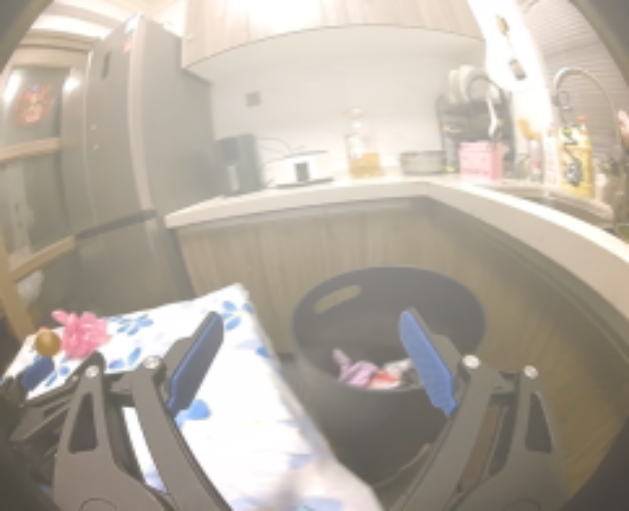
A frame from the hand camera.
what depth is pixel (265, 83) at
111.3 centimeters
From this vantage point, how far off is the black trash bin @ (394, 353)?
37.0 centimeters
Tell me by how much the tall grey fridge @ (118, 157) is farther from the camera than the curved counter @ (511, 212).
36.4 centimeters
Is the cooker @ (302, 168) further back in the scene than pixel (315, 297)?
yes
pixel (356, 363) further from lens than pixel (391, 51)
no
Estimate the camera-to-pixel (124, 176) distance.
66.1 centimeters
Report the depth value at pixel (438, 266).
71.0 centimeters
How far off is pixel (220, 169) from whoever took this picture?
105.0 centimeters
